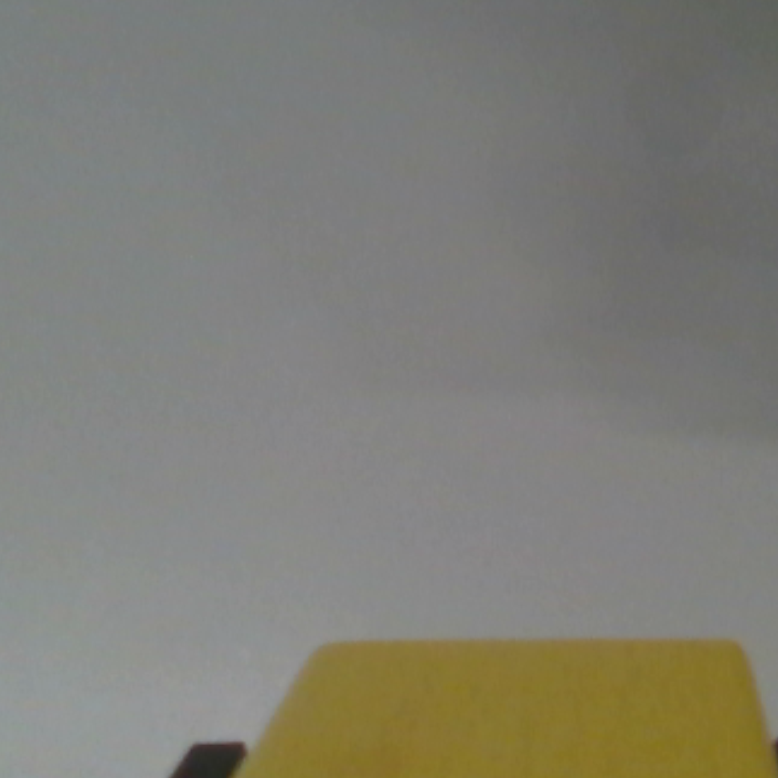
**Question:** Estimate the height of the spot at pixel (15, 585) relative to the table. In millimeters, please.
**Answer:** It's 0 millimetres up.

